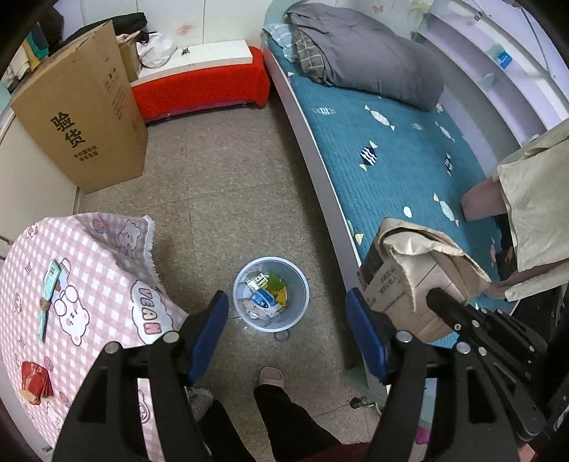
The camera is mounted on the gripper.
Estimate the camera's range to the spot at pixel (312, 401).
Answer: Its depth is about 81.3 centimeters.
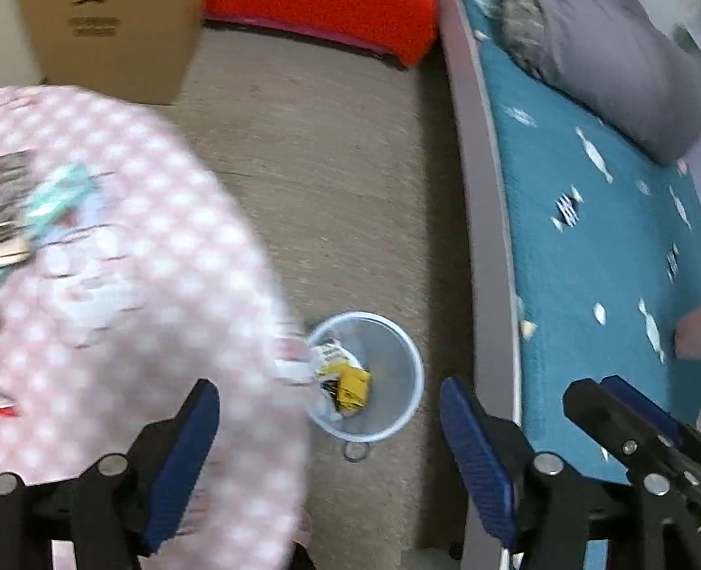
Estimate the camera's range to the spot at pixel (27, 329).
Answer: Its depth is about 21.1 centimeters.
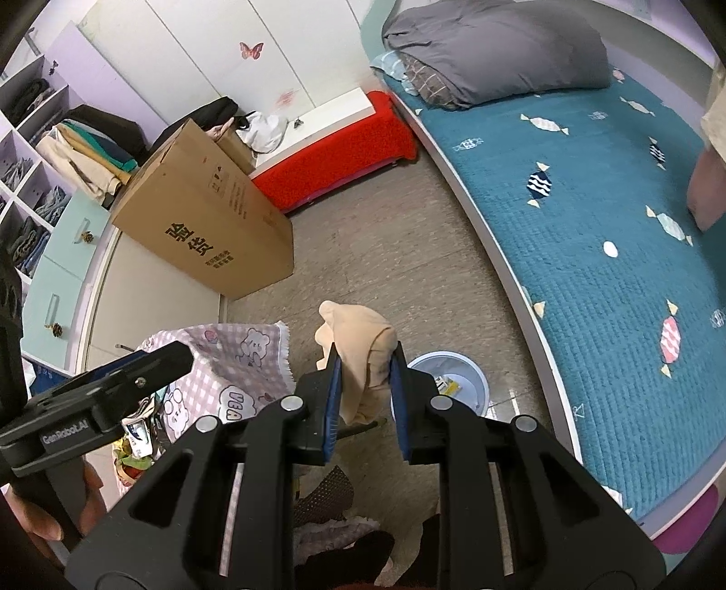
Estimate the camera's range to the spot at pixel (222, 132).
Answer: Its depth is about 104.7 centimeters.
